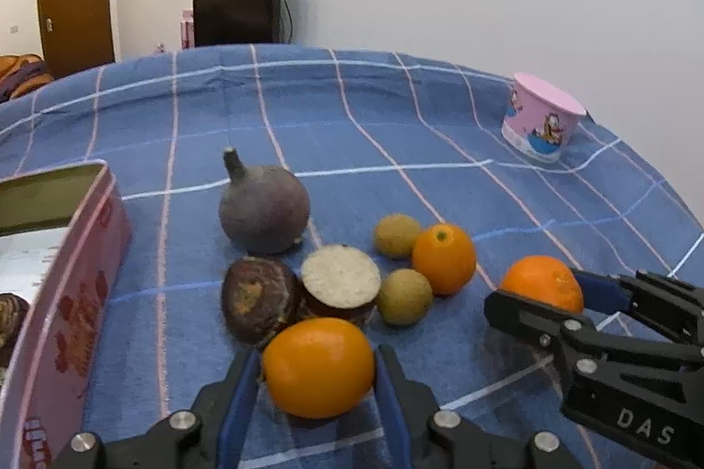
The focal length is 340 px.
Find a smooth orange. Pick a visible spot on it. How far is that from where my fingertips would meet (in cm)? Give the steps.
Where the fingertips would meet: at (314, 357), depth ≈ 13.1 cm
Smooth orange: at (316, 364), depth ≈ 10.3 cm
Forward = object depth − fingertip depth = 10.3 − 13.1 = -2.8 cm
Right of the fingertips ≈ 0.1 cm
Down from the fingertips ≈ -0.5 cm
Distance = √(forward² + right² + down²) = √((-2.8)² + 0.1² + (-0.5)²) = 2.8 cm
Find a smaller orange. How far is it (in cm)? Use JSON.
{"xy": [444, 255], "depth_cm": 15.4}
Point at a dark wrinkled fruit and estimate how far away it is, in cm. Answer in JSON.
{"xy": [260, 291], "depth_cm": 13.5}
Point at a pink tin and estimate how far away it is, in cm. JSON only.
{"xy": [541, 119], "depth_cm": 29.8}
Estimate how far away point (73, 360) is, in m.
0.112
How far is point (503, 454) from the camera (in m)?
0.065
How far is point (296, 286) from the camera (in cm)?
13.7
